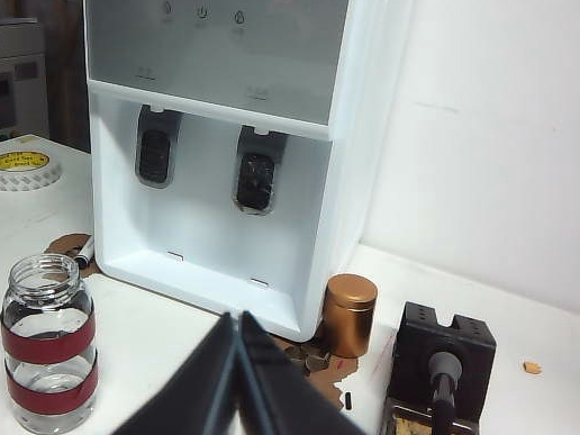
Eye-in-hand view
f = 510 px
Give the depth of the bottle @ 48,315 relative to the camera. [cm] 34.4 cm
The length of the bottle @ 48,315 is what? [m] 0.133 m
